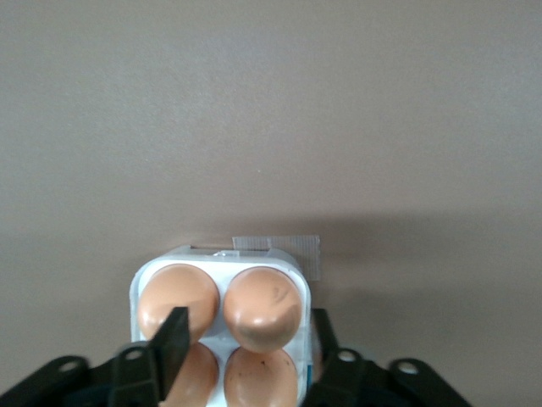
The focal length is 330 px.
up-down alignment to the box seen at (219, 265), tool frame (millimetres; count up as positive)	23
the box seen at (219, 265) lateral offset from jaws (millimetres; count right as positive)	-19
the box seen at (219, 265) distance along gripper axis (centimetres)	2.4
